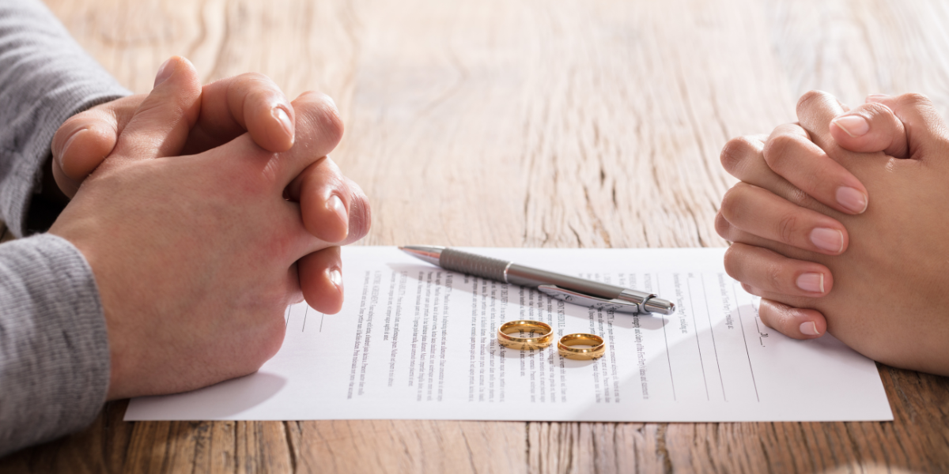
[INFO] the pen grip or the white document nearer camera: white document
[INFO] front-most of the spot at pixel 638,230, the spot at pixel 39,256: spot at pixel 39,256
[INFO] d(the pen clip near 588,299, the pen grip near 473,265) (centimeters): 6.0
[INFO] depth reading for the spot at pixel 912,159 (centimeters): 46.7
